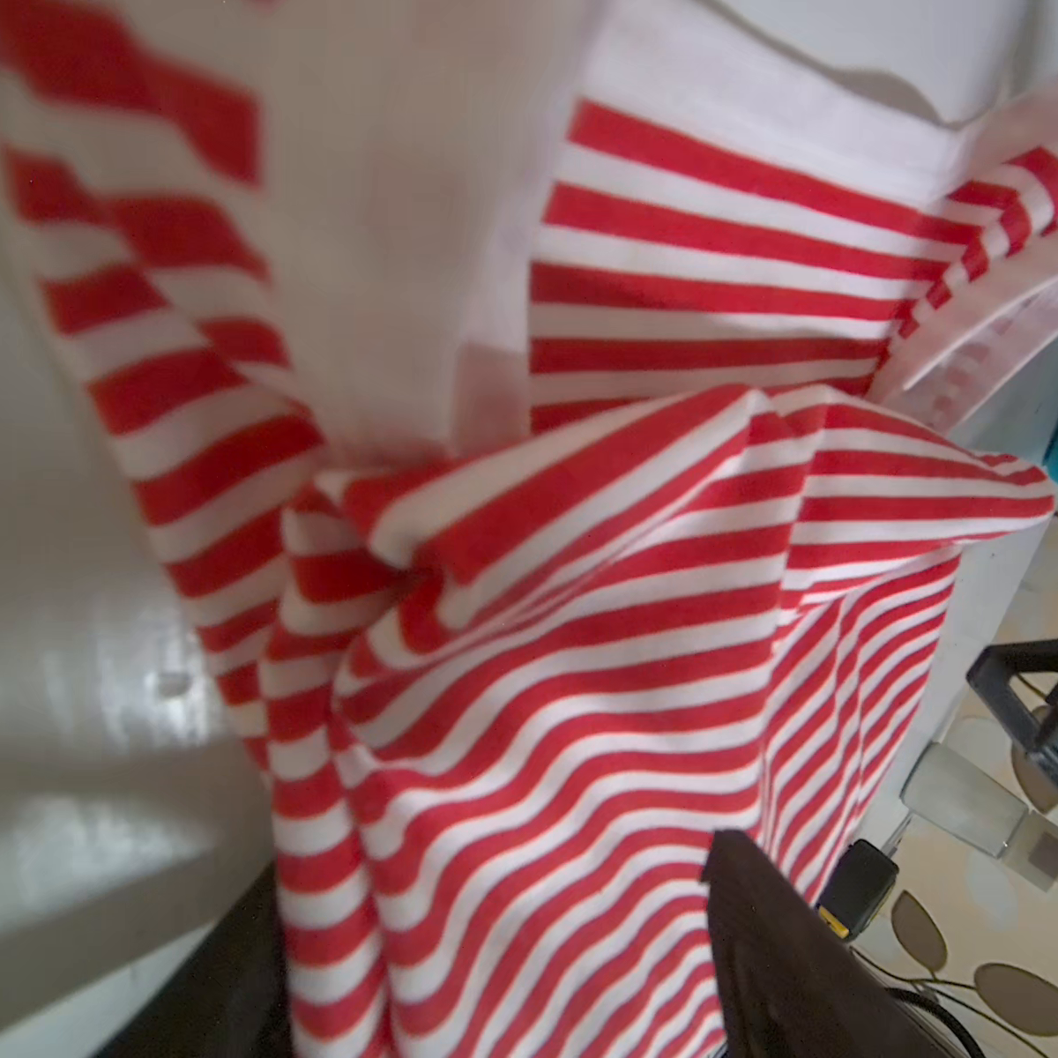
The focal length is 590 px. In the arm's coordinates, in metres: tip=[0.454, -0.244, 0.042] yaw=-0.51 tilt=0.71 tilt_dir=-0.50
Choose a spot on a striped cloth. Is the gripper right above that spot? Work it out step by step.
Striped cloth: pixel (598, 689)
Going straight down, the gripper lands at: (522, 860)
Error right in the image ~ 0.013 m
Error up in the image ~ 0.027 m
Image right, in the arm's axes = (cos(yaw), sin(yaw)) = (cos(-0.51), sin(-0.51)) = (0.873, -0.488)
Image up, in the arm's axes = (-sin(yaw), cos(yaw)) = (0.488, 0.873)
Move = error right * image right + error up * image up = 0.013 * (0.873, -0.488) + 0.027 * (0.488, 0.873) = (0.025, 0.017) m
Target = tip + move = (0.454, -0.244) + (0.025, 0.017) = (0.479, -0.227) m
Length of the move = sqrt(0.025**2 + 0.017**2) = 0.030 m
Lined up (within 0.02 m)? 0.030 >= 0.02, so no
